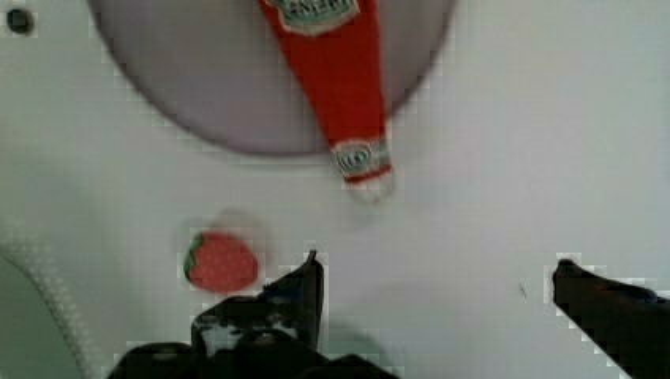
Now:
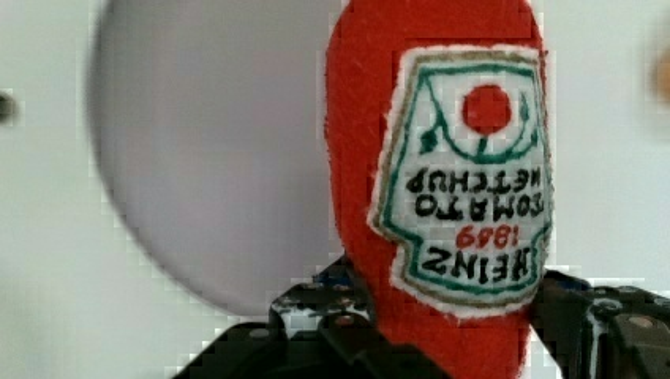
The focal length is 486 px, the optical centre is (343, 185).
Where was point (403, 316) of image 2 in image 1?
moved
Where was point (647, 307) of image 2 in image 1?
on the gripper
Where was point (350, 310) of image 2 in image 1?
on the gripper
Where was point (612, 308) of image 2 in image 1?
on the gripper
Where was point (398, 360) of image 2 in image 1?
on the gripper
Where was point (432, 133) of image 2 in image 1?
out of view
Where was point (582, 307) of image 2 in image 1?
on the gripper
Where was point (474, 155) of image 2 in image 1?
out of view
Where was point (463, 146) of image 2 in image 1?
out of view
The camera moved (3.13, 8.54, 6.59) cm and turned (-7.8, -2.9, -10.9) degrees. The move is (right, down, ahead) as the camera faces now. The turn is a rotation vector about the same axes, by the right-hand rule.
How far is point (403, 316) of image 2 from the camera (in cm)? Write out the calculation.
In image 1: it moved, so can't triangulate
Depth ≈ 13.2 cm
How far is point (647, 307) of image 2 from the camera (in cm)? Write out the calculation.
In image 1: it moves with the camera, so can't triangulate
Depth ≈ 12.1 cm
